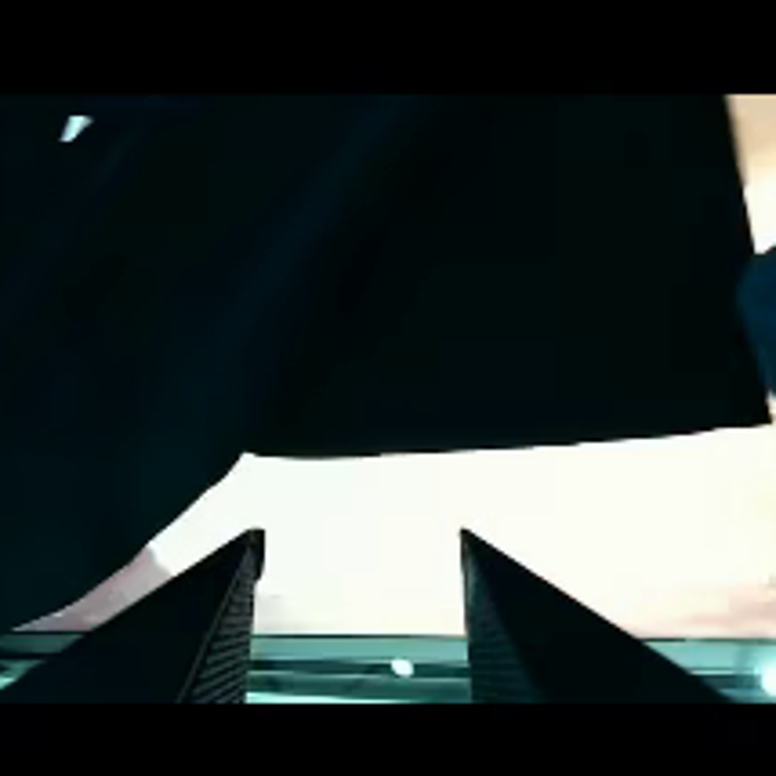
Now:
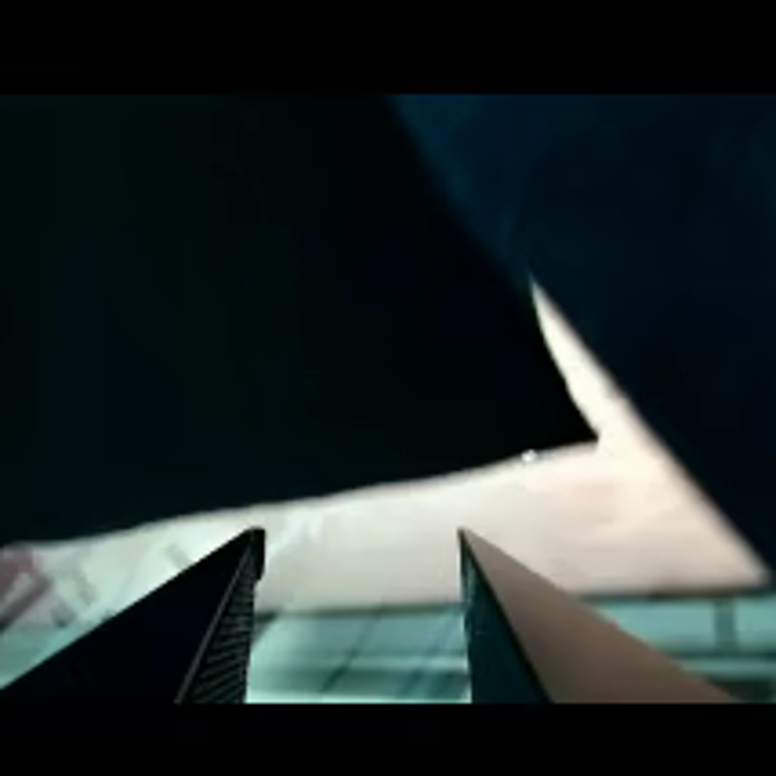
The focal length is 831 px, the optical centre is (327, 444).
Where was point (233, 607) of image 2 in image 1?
on the gripper
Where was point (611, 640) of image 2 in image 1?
on the gripper
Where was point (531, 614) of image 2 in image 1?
on the gripper
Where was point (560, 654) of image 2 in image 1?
on the gripper
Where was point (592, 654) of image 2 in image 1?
on the gripper
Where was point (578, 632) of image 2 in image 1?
on the gripper
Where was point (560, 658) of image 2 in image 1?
on the gripper
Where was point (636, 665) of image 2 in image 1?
on the gripper
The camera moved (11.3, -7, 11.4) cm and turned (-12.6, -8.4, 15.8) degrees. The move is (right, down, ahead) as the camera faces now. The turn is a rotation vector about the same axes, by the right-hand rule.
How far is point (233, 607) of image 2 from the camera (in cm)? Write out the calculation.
Match in image 1: it moves with the camera, so can't triangulate
Estimated depth ≈ 13.9 cm
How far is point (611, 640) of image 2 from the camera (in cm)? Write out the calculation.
Match in image 1: it moves with the camera, so can't triangulate
Estimated depth ≈ 11.6 cm
